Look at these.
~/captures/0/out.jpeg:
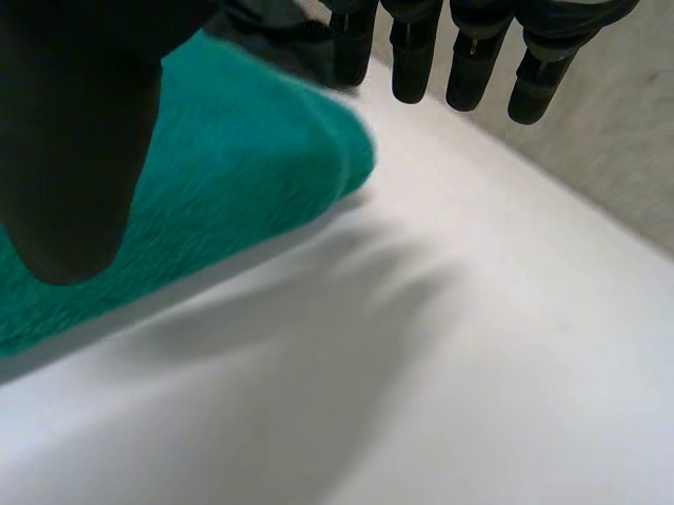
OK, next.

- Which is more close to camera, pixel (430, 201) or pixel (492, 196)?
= pixel (430, 201)
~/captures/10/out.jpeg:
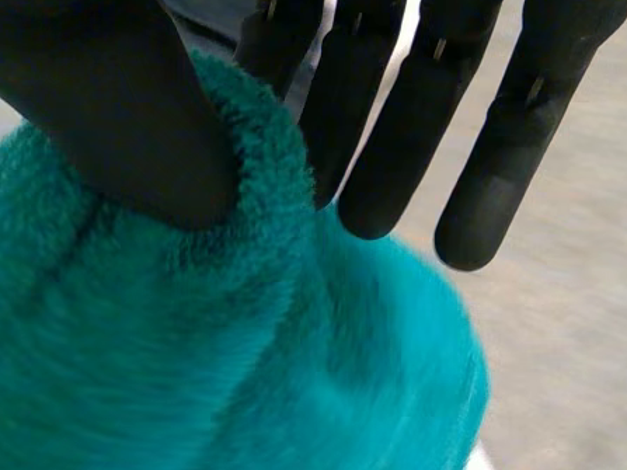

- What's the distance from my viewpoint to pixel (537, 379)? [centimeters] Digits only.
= 61.0
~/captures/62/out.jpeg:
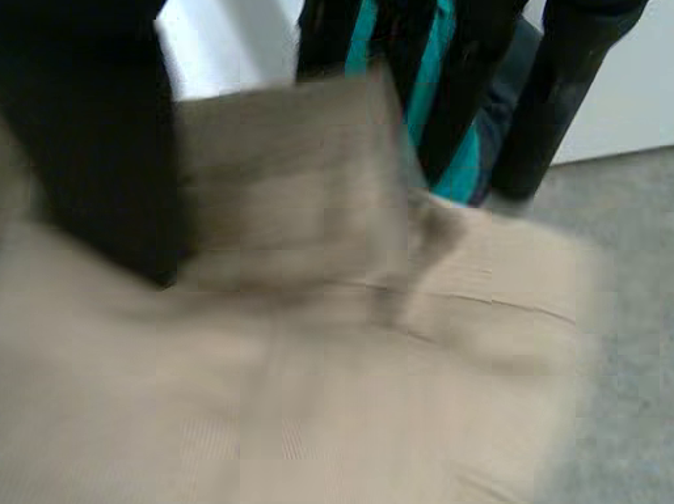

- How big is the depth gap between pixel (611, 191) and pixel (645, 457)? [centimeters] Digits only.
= 23.4
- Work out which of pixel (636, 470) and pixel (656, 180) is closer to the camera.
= pixel (636, 470)
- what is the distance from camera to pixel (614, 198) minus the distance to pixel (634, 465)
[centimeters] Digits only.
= 22.5
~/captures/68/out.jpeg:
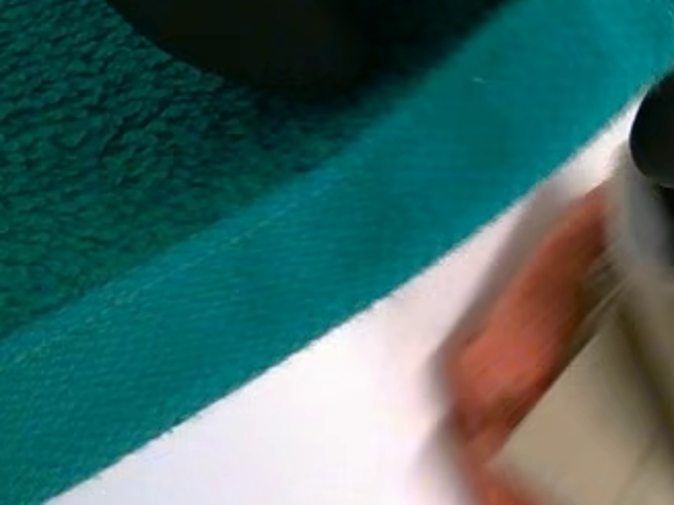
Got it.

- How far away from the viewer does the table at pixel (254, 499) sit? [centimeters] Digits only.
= 21.7
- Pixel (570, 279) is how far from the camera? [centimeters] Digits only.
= 29.8
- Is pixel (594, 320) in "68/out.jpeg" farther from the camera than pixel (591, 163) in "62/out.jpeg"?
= No
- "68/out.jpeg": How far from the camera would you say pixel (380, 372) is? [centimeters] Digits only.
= 26.6
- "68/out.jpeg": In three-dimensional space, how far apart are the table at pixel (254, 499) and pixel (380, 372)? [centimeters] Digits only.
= 6.4
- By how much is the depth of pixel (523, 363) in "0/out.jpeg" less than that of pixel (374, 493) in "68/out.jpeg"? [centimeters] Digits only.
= 3.6
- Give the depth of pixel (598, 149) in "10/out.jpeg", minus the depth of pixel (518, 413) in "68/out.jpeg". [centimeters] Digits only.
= 41.4
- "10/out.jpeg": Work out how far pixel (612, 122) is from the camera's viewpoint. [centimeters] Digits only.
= 66.6
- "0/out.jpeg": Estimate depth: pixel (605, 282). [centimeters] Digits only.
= 34.2
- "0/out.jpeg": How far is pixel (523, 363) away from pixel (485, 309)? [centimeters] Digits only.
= 3.5
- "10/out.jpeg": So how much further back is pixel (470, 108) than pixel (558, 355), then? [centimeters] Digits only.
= 17.9
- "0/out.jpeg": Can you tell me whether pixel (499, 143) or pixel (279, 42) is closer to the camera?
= pixel (279, 42)
